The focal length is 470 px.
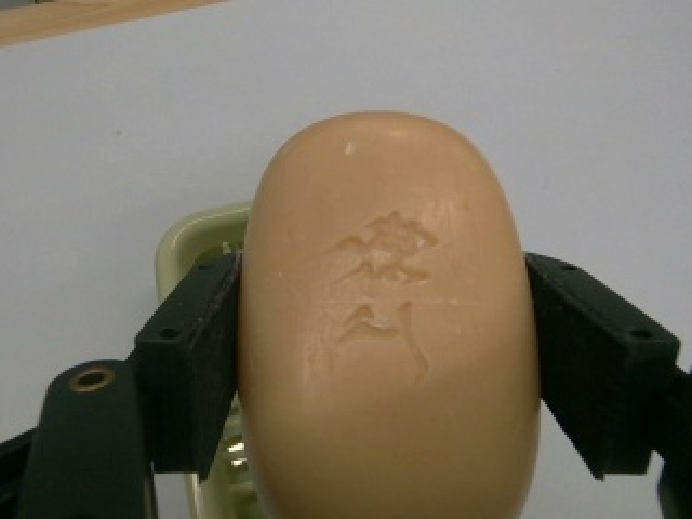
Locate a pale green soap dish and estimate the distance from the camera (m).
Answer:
[197,245], 0.171 m

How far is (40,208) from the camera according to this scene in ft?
0.673

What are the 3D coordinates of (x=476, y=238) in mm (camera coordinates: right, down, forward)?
(23, -4, 83)

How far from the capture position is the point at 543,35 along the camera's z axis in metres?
0.290

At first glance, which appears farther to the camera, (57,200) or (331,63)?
(331,63)

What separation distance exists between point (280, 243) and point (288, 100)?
0.612ft

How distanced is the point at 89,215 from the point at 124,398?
0.565 ft

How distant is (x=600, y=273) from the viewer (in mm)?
208

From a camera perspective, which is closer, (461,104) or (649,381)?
(649,381)

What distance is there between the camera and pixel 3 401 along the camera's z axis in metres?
0.165

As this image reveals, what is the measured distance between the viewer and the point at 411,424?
72 millimetres

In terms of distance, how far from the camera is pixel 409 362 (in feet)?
0.242

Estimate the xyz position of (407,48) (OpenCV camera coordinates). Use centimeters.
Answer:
(3.6, -12.4, 27.6)

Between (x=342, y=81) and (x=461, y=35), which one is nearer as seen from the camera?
(x=342, y=81)

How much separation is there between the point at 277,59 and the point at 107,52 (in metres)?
0.096

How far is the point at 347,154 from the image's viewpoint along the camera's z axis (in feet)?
0.281

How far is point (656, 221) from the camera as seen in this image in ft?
0.736

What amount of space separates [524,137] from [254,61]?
153 millimetres
